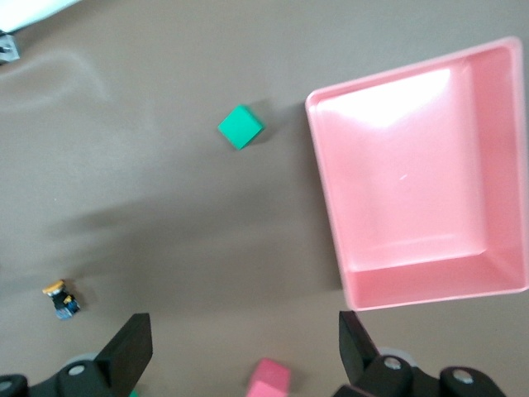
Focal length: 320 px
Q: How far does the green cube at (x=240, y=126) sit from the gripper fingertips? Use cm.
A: 35.5
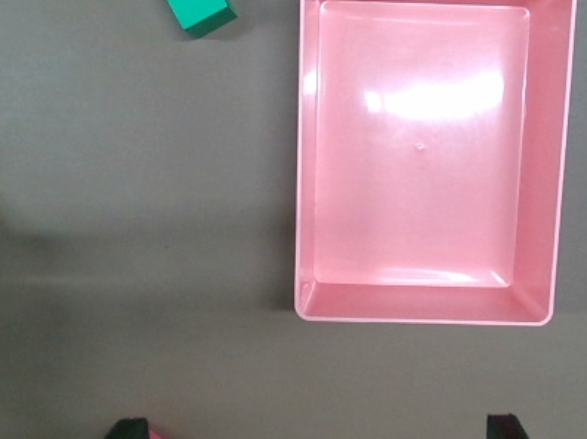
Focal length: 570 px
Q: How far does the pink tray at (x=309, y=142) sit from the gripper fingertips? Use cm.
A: 43.6
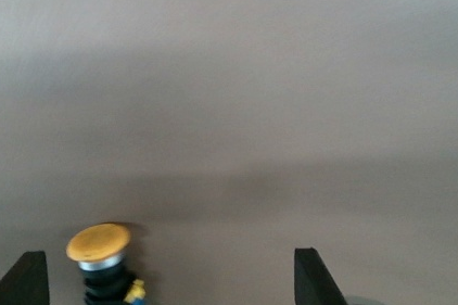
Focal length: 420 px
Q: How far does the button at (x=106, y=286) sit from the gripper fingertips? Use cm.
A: 12.5
